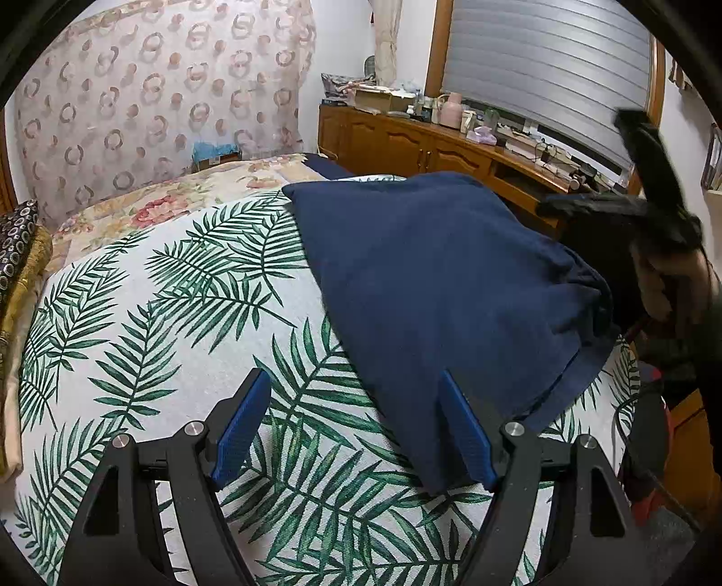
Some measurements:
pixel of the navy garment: (433, 279)
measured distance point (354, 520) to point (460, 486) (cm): 5.8
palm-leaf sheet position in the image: (149, 315)
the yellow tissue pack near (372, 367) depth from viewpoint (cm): not in this picture
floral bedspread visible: yes
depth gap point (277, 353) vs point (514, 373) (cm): 2.9
